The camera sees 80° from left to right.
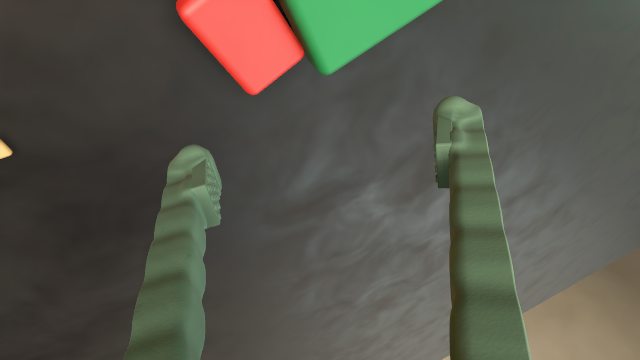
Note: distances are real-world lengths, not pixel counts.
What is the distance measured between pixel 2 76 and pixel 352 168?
0.739 feet

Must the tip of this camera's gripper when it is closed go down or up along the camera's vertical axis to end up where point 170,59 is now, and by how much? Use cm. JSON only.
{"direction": "up", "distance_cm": 4.7}

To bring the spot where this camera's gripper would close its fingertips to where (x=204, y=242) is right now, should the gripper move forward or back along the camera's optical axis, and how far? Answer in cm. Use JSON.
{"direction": "back", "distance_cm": 4.4}

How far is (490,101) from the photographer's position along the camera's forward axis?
0.336 metres

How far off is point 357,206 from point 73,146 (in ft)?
0.746

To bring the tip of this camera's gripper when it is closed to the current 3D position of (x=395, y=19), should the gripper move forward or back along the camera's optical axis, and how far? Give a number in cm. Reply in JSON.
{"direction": "forward", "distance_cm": 3.7}

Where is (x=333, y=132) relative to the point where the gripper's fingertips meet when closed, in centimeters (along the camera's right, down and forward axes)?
(0.9, -1.9, 10.8)

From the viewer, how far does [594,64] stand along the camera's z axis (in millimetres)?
367

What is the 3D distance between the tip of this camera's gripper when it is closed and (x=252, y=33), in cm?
6.8

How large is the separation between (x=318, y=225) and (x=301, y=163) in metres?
0.082

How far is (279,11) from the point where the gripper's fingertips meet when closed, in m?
0.074

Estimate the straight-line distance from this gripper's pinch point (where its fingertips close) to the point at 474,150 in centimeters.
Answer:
6.9

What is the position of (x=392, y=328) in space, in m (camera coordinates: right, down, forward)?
(0.116, 0.238, 0.614)

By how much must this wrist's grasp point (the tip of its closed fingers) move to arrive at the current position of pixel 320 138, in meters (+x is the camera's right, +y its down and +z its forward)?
(-0.001, -0.015, 0.106)

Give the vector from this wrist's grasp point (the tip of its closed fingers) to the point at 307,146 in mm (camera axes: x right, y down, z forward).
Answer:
(-10, -9, 106)

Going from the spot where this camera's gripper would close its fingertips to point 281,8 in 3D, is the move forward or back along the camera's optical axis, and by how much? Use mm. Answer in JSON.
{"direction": "forward", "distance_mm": 33}

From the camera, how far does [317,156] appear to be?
290 mm

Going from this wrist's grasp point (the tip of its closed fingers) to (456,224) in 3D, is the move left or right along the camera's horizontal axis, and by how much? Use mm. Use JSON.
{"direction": "right", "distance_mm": 33}

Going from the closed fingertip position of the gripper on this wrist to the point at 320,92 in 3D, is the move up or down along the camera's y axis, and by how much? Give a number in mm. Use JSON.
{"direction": "up", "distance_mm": 42}

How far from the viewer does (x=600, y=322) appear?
2.497 m
